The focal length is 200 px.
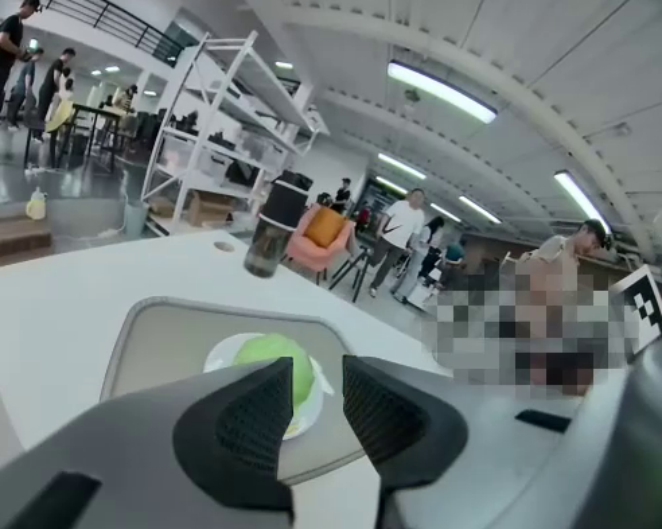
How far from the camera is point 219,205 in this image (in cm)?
184.0

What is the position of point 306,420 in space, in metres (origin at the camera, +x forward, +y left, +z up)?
(0.215, 0.028, -0.192)

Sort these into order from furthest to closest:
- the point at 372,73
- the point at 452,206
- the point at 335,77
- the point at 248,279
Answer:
the point at 452,206 → the point at 335,77 → the point at 372,73 → the point at 248,279

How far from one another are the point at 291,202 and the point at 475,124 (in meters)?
3.290

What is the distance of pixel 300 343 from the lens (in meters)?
0.338

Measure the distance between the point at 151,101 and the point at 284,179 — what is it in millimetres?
7120

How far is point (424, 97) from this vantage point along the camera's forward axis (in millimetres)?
2221

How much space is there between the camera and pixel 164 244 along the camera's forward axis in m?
0.372

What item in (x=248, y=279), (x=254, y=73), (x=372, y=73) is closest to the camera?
(x=248, y=279)

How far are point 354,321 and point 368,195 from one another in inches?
193.04

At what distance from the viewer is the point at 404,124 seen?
3.030 meters

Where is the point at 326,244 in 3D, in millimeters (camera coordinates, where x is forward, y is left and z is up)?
(2445, 56, 244)

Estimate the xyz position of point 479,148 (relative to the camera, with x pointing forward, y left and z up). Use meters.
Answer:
(2.643, -2.453, 1.845)

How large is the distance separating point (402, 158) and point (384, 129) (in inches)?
44.01

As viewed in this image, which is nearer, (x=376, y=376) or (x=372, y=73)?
(x=376, y=376)

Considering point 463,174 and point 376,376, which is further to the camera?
point 463,174

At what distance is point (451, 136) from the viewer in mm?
2806

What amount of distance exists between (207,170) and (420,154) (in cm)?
420.2

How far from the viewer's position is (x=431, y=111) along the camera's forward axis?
245.7cm

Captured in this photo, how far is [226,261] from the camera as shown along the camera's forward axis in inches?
17.88

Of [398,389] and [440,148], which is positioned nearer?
[398,389]

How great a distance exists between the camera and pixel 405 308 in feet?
10.731

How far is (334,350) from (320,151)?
5568 mm
